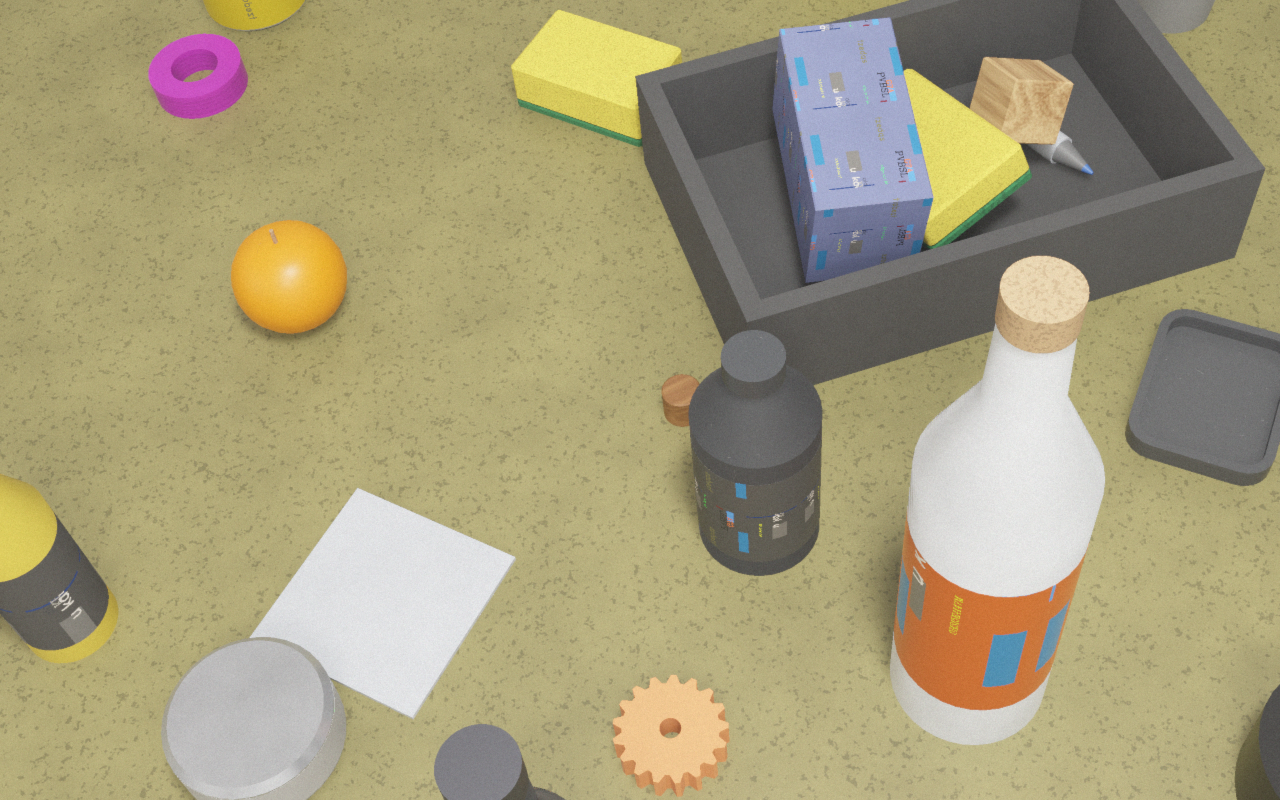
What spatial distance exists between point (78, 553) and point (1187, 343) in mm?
608

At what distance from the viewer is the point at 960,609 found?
66.6cm

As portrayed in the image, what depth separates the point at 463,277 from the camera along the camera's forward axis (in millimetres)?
967

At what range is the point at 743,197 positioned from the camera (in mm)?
983

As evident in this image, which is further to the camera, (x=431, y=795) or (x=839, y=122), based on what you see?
(x=839, y=122)

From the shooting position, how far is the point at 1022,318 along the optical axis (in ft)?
1.77

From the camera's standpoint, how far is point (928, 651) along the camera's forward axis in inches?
28.07

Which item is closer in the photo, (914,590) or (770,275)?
(914,590)

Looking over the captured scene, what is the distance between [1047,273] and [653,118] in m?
0.42

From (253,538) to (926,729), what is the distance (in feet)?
1.23

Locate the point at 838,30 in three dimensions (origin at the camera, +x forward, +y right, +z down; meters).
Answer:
(0.899, 0.112, -0.209)

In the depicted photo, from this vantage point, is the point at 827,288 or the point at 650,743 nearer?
the point at 650,743

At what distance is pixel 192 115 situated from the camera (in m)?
1.06

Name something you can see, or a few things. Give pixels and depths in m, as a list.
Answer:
- sponge (589, 74): 1.010 m
- bottle (998, 521): 0.612 m

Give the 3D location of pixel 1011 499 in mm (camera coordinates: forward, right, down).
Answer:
(606, 142, 38)

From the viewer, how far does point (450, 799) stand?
1.740ft

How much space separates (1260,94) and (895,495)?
383 millimetres

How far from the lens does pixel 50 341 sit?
3.162 feet
